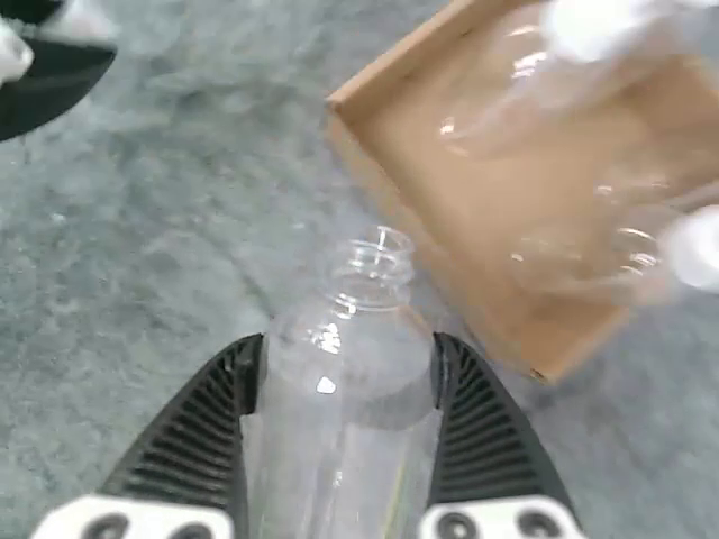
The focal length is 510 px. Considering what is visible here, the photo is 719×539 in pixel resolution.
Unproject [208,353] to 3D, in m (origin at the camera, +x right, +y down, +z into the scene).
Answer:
(-0.079, 0.040, 0.249)

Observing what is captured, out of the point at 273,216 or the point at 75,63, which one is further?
the point at 273,216

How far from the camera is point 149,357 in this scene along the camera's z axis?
0.245 metres

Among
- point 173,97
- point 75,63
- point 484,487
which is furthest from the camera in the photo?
point 173,97

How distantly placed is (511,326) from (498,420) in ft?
0.590

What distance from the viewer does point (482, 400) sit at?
109 mm

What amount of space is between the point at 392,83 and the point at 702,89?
0.495ft

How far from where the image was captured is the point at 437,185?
0.274m

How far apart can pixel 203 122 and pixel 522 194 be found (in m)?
0.172

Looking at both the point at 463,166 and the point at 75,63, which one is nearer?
the point at 75,63

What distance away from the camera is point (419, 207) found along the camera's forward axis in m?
0.270

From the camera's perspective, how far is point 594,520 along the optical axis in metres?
0.274

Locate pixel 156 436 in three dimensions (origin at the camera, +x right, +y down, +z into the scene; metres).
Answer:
(-0.038, 0.030, 0.092)

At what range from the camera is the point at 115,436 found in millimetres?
243

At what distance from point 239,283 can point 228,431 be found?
15.9 cm

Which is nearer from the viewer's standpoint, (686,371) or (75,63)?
(75,63)

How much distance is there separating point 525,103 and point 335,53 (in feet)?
0.347

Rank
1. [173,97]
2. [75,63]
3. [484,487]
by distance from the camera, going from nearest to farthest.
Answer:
[484,487], [75,63], [173,97]

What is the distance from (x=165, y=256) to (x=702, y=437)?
30.4cm

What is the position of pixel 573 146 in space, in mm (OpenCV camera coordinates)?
(115, -70, 286)

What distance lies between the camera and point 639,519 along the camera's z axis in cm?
27.7

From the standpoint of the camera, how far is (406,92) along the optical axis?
272 millimetres

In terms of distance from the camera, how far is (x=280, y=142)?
0.838 ft
